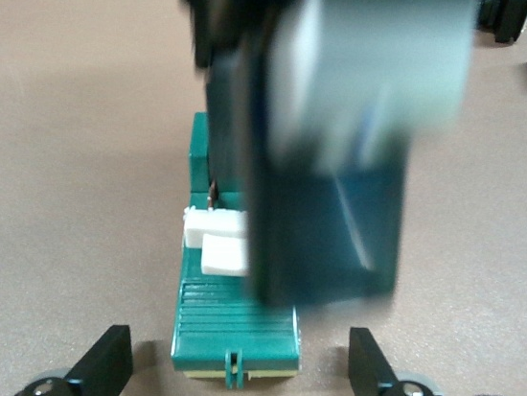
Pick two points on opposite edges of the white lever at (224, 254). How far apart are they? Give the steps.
True size ≈ 1.3 cm
Edge pixels: (223, 276), (226, 237)
Apparent size = sqrt((226 - 223)^2 + (276 - 237)^2) = 39 px
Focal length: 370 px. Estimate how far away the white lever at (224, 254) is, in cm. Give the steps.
Distance = focal length * true size / apparent size = 370 * 1.3 / 39 = 12.3 cm
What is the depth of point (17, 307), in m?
0.163
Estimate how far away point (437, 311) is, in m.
0.158
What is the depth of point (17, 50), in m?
0.284
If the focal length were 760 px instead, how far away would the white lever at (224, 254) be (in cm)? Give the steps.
Distance = focal length * true size / apparent size = 760 * 1.3 / 39 = 25.3 cm
